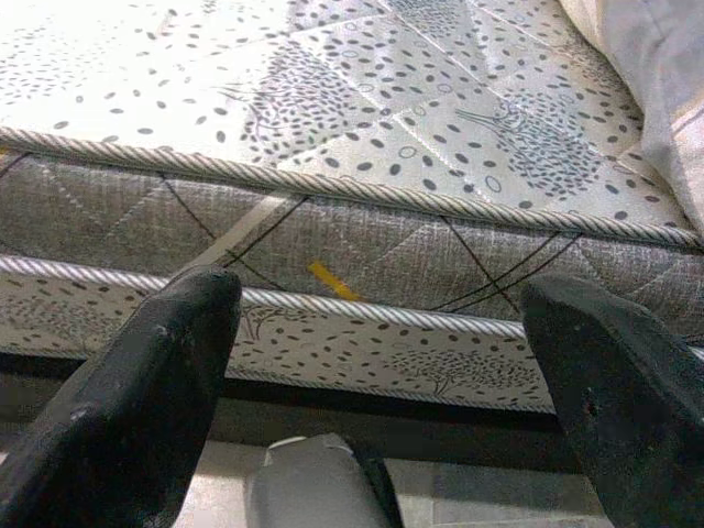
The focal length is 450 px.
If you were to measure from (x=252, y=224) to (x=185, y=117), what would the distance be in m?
0.07

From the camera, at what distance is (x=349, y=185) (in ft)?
0.69

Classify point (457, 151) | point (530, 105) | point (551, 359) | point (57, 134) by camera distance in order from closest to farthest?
1. point (551, 359)
2. point (57, 134)
3. point (457, 151)
4. point (530, 105)

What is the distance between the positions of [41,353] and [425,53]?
1.178 feet

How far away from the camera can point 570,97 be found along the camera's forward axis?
0.31m

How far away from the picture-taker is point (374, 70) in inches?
11.25

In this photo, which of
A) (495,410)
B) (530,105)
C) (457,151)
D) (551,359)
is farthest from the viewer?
(495,410)

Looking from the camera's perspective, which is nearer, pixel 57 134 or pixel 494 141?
pixel 57 134

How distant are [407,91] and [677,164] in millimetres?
150

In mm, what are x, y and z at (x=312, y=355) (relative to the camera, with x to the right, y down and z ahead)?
(-30, 62, 308)

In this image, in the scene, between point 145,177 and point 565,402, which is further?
point 145,177

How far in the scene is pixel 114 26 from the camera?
0.26m

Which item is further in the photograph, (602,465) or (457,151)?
(457,151)

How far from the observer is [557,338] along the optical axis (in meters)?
0.09

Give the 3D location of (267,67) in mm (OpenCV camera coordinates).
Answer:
(-53, -118, 266)

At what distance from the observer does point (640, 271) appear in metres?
0.23

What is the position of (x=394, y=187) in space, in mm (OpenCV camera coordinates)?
(18, -37, 213)

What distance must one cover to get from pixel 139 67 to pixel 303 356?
0.20m

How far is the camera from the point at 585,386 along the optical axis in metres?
0.08

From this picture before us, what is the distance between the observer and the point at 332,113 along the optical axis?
25.0 centimetres

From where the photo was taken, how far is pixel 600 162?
10.39 inches

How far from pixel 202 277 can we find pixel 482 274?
16.7 cm

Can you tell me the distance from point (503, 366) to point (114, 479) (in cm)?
26.8
